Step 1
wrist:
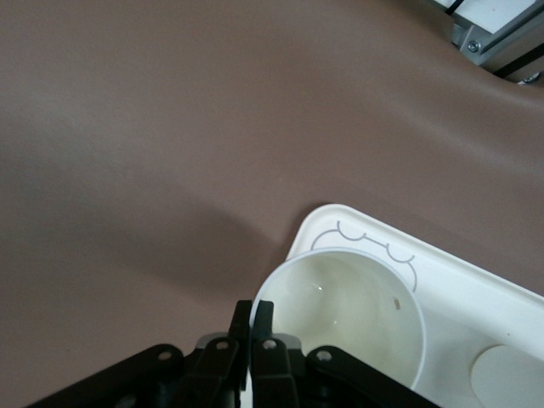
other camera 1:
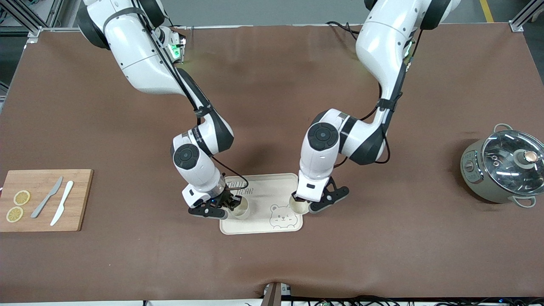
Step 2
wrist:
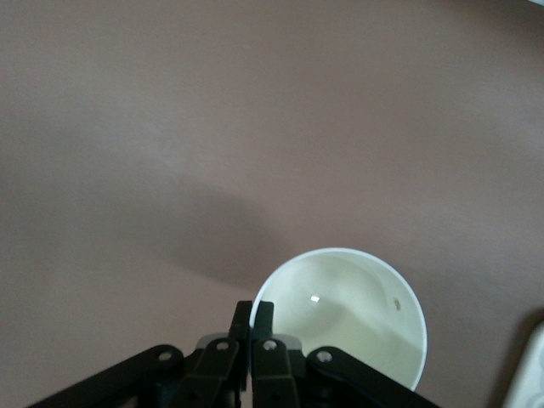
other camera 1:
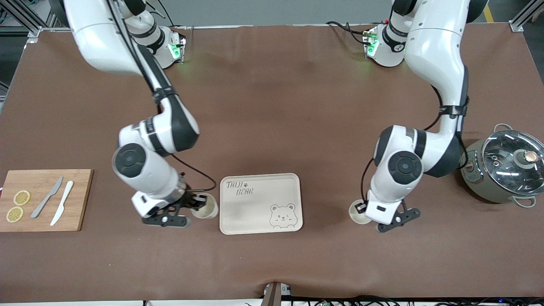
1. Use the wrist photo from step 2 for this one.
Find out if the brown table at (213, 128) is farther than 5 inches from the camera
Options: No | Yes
Yes
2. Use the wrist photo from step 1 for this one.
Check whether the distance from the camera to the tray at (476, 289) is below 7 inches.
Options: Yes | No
No
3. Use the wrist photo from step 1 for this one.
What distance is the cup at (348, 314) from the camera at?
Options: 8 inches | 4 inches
8 inches
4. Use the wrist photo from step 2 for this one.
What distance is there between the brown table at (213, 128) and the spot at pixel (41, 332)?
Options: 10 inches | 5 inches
10 inches
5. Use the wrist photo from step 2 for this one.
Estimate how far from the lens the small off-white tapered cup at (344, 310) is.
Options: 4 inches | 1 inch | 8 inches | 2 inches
8 inches
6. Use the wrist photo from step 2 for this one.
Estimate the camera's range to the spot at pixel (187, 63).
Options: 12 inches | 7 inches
12 inches
